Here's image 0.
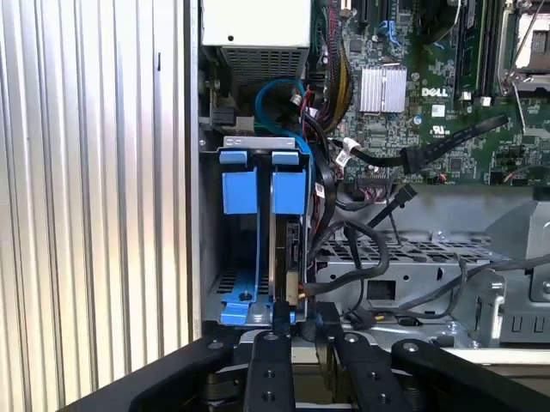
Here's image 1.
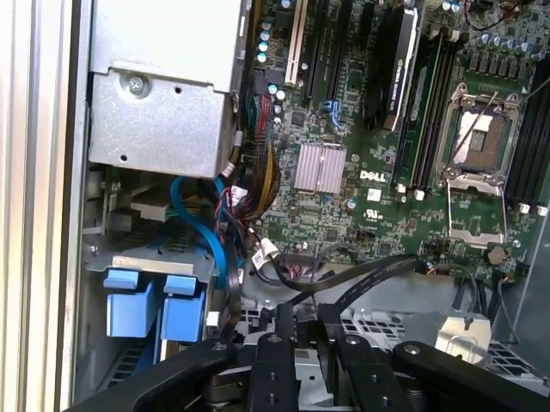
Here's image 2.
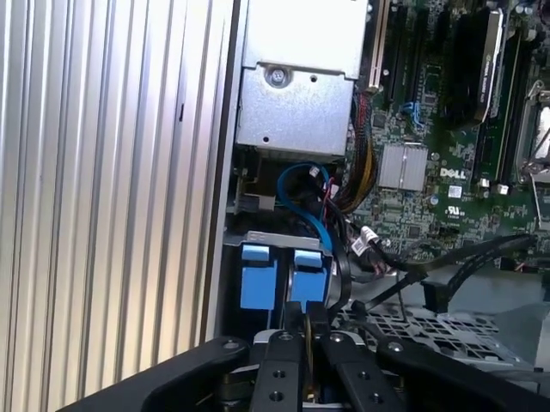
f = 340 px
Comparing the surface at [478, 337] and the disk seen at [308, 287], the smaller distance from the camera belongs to the disk seen at [308, 287].
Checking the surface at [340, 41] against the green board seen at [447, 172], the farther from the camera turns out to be the green board seen at [447, 172].
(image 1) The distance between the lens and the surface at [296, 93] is 31 cm.
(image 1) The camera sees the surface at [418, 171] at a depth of 32 cm.
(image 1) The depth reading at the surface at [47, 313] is 17 cm.
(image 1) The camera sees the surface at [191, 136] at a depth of 17 cm.
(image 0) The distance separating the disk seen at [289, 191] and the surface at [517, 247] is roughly 21 cm.
